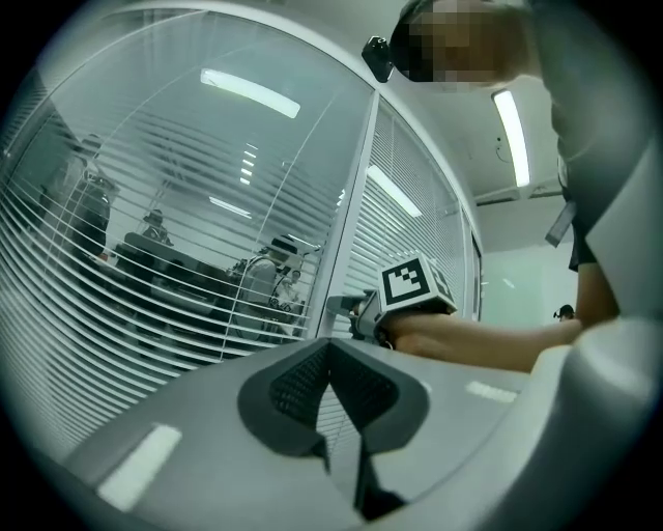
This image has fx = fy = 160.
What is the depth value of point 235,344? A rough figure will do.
Looks like 24 cm.
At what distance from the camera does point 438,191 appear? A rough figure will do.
I'd estimate 97 cm.
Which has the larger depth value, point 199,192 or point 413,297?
It's point 199,192.
